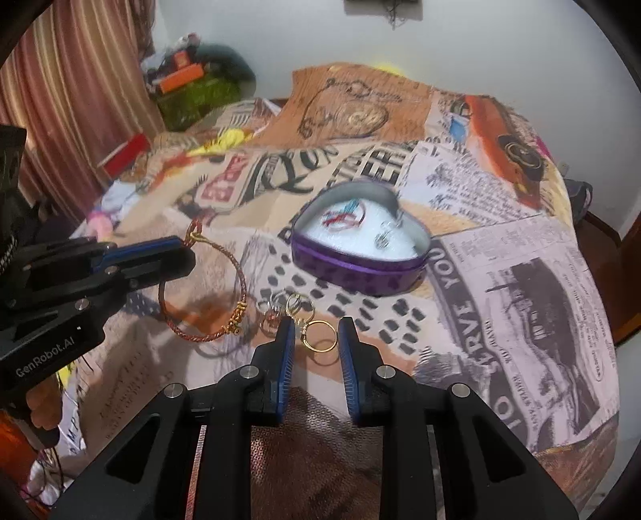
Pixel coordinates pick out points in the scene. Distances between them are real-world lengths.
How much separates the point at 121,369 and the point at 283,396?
0.154 m

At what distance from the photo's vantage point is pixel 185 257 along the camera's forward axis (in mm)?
121

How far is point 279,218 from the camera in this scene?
0.221m

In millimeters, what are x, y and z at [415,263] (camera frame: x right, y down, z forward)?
(68, 0, 153)

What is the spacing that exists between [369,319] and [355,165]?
0.629 feet

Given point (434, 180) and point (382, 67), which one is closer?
point (434, 180)

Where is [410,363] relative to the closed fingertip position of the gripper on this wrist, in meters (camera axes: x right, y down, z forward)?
(0.059, 0.024, 0.004)

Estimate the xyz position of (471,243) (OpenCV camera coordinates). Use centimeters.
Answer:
(14.7, -1.9, 19.5)

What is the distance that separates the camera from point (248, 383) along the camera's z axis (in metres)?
0.072

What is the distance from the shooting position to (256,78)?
4.340 ft

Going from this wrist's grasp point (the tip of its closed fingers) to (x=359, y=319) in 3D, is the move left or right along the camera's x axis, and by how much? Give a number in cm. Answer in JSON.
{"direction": "right", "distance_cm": 2.9}

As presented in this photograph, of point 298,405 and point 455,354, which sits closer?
point 298,405

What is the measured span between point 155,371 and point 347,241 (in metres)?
0.165

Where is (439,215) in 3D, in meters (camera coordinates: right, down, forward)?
(0.126, -0.048, 0.221)

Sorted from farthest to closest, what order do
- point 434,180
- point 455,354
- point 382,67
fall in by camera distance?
point 382,67 → point 434,180 → point 455,354

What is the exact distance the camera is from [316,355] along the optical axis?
0.136 metres

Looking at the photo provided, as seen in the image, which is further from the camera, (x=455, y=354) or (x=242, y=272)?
(x=242, y=272)

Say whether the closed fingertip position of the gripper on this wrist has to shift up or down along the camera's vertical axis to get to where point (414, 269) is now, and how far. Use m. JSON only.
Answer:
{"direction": "up", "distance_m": 0.033}

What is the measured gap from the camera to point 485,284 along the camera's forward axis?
16.3cm

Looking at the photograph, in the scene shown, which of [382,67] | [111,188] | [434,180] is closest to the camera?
[434,180]

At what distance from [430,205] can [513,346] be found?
16.1 cm

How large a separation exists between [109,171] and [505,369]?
1.342 metres

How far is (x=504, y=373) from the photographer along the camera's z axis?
114 mm

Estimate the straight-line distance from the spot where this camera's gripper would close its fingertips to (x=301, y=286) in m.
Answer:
0.055

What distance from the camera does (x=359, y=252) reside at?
0.173 metres

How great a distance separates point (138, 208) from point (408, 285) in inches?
15.43

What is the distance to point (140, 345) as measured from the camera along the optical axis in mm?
147
